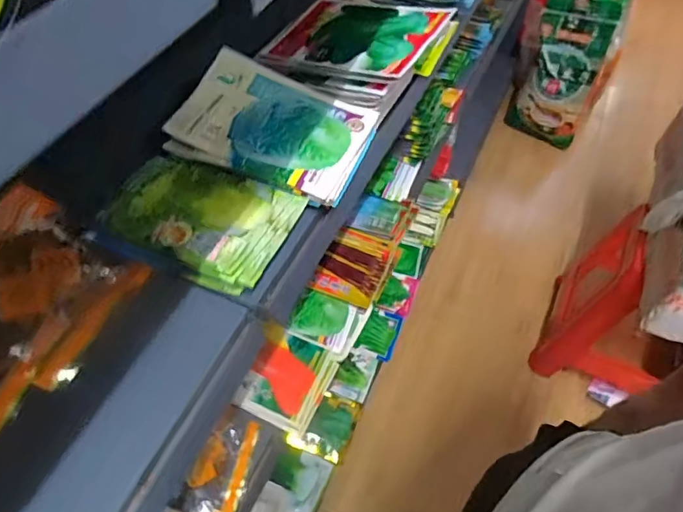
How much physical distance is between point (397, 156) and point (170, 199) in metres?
0.62

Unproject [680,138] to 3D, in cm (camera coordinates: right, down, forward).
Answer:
(86.5, -29.9, 126.4)

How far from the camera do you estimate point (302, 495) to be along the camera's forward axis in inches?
40.51

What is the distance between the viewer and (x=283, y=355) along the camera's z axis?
2.524ft

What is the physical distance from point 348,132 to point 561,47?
1.66 m

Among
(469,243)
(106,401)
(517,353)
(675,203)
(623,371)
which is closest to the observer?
(106,401)

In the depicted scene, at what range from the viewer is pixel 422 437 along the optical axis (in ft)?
4.71

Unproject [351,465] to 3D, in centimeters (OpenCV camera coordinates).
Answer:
(2.7, 56.0, 132.9)

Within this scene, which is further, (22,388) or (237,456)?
(237,456)

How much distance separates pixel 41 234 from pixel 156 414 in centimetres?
20.0

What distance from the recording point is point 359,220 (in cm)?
94.9

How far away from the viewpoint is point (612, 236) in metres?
1.34

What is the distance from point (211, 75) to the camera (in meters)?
0.55

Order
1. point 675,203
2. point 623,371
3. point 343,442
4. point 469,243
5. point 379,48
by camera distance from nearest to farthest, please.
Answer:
point 379,48
point 675,203
point 343,442
point 623,371
point 469,243

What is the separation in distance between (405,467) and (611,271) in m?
0.79

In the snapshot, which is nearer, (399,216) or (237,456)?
(237,456)

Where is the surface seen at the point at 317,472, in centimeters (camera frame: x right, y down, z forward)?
(-5.2, 46.8, 107.6)

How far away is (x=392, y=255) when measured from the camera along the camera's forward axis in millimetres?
901

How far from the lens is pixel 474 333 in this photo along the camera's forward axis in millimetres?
1629

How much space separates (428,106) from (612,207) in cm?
128.5

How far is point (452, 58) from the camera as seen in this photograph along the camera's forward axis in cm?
125.5

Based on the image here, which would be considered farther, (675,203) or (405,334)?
(405,334)

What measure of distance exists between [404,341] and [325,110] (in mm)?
1126
